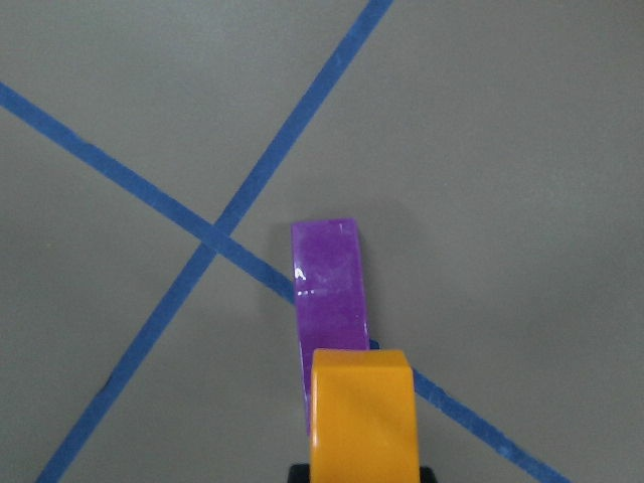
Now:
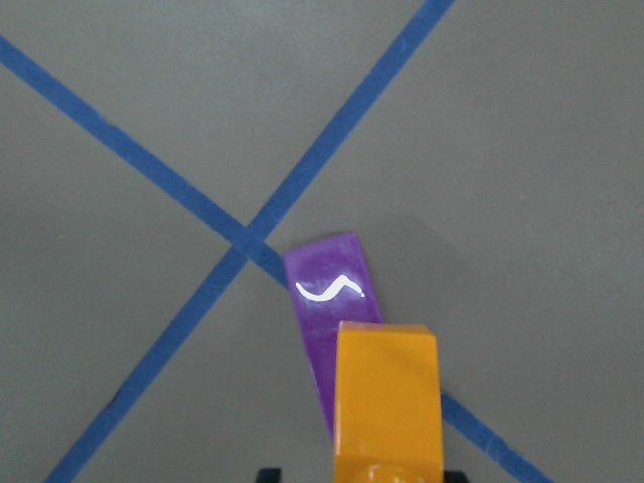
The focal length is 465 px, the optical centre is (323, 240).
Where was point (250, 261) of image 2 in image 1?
[218, 254]
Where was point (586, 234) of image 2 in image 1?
[501, 213]
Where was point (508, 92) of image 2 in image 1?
[429, 96]
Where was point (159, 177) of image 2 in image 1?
[133, 186]
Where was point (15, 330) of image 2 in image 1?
[13, 330]
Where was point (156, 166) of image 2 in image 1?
[129, 177]
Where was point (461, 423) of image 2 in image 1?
hidden
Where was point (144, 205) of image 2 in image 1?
[121, 212]
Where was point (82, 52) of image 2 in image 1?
[55, 80]
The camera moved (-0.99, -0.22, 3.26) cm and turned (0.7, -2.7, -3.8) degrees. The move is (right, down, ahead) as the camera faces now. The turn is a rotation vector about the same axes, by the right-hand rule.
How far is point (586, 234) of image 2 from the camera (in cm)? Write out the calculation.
Match in image 1: (501, 213)
Lens distortion: small
Without the rotation = (501, 213) rotated by (-0.7, 2.7, 3.8) degrees = (528, 231)
Parallax in x = 528 - 586 = -58 px
Pixels from centre = 528 - 323 = 205 px
Depth = (focal length × move right - pixels from centre × move ahead) / parallax = (465 × (-0.99) - 205 × 3.26) / (-58) = (-460.35 - 668.3) / (-58) = -1128.65 / (-58) = 19.5 cm
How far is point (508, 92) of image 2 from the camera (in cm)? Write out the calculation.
Match in image 1: (429, 96)
Lens distortion: small
Without the rotation = (429, 96) rotated by (-0.7, 2.7, 3.8) degrees = (461, 109)
Parallax in x = 461 - 508 = -47 px
Pixels from centre = 461 - 323 = 138 px
Depth = (focal length × move right - pixels from centre × move ahead) / parallax = (465 × (-0.99) - 138 × 3.26) / (-47) = (-460.35 - 449.88) / (-47) = -910.23 / (-47) = 19.4 cm
